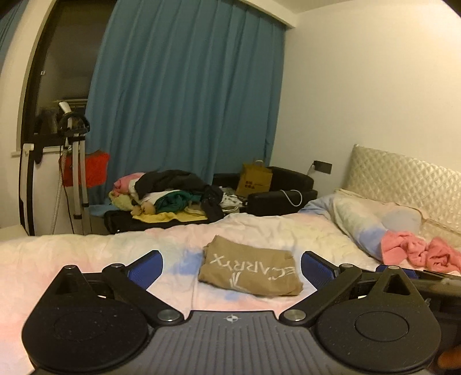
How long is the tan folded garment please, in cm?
Roughly 25.1 centimetres
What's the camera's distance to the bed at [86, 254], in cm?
Roughly 49.3 centimetres
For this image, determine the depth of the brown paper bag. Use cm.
Roughly 182.1 centimetres
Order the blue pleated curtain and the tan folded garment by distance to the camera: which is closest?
The tan folded garment
